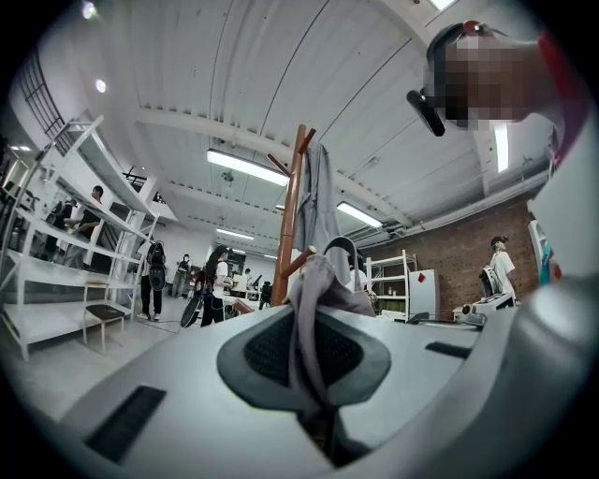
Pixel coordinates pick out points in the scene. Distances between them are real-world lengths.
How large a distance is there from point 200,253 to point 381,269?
544.7 cm

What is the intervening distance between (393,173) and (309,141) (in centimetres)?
226.9

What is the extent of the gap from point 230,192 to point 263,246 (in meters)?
2.16

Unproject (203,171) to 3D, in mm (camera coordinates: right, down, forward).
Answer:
(-1796, -1255, 2206)

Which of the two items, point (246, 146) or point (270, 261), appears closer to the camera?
point (246, 146)

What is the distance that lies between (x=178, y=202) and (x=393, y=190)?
5196mm

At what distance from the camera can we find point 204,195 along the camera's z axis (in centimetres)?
283.4

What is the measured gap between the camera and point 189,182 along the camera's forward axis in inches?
98.13

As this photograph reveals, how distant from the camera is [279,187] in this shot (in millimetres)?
2590

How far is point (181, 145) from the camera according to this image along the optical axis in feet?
5.22

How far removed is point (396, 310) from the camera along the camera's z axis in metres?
2.56

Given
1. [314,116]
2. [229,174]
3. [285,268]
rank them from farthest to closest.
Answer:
[229,174] → [314,116] → [285,268]

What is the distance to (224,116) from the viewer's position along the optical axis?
127.9 cm

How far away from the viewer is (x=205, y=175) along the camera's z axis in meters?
2.30

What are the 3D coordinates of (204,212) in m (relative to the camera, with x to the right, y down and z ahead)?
(-2.792, -0.755, 3.670)

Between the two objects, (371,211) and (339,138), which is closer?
(339,138)

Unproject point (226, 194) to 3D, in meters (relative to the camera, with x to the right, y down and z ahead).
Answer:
(-1.640, -0.993, 2.876)

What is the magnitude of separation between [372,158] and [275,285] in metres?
2.24

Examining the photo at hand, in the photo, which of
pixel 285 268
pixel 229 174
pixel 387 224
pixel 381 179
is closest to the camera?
pixel 285 268

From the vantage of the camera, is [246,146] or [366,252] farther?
[366,252]

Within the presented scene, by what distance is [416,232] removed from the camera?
2.84 meters

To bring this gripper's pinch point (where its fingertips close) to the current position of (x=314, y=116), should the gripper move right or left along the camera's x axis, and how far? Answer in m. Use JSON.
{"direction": "right", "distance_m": 0.159}

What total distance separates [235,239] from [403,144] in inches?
189.92

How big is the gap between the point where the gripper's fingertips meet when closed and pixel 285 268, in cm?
18.6

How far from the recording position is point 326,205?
1.267 ft

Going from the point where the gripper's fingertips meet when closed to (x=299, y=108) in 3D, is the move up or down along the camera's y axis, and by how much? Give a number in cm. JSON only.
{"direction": "up", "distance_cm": 149.2}

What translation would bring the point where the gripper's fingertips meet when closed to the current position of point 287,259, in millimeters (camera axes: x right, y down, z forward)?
(-34, -6, 202)
